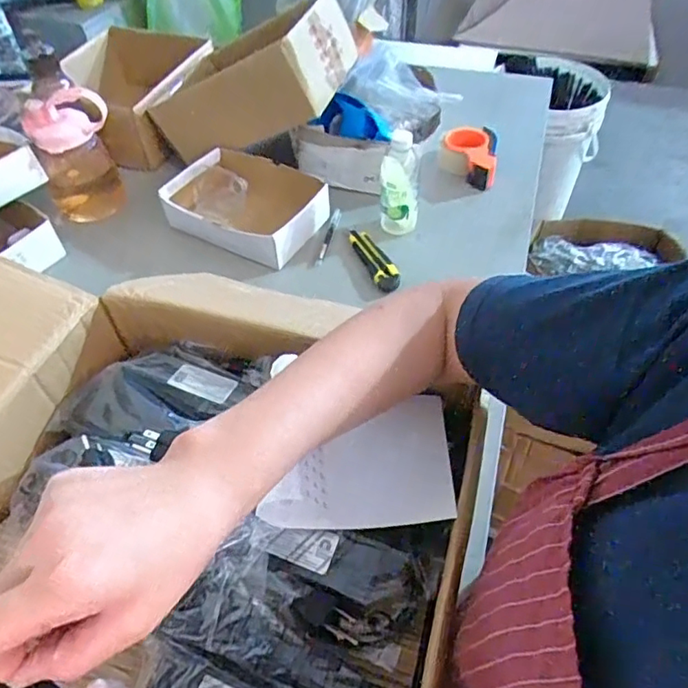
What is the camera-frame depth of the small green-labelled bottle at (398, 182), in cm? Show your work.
Opposite edges: (399, 129), (398, 235)
Physical span across the view ≈ 16.8 cm
Span in pixels = √((399 - 398)² + (235 - 129)²) = 106 px
Focal length ≈ 550 px
Distance = focal length × physical span / span in pixels = 550 × 16.8 / 106 = 87.2 cm
